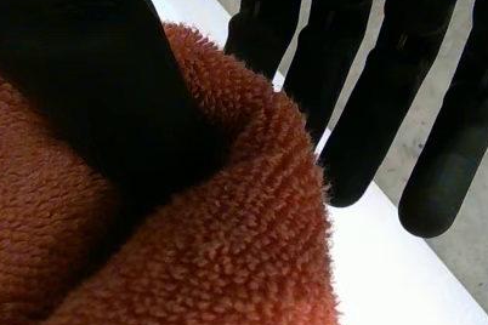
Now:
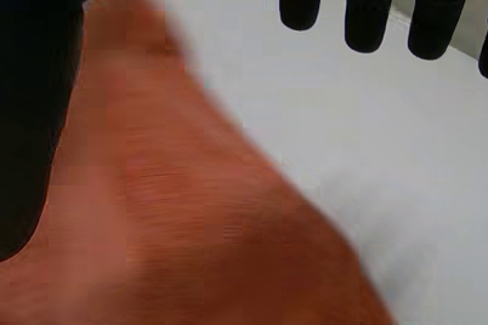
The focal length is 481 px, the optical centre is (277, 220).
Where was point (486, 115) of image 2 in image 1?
[364, 218]
